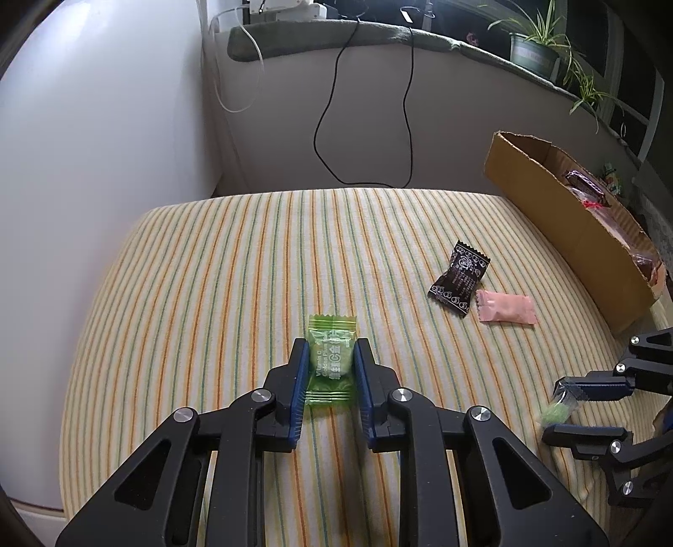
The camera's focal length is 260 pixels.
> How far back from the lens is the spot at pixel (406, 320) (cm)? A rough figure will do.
14 centimetres
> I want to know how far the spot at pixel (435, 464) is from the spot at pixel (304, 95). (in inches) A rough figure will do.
20 inches
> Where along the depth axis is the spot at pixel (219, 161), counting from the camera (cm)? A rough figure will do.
46 centimetres
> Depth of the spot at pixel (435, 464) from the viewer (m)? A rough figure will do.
0.05 metres
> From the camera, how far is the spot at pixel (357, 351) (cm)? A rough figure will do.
11 centimetres
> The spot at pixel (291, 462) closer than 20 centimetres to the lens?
Yes
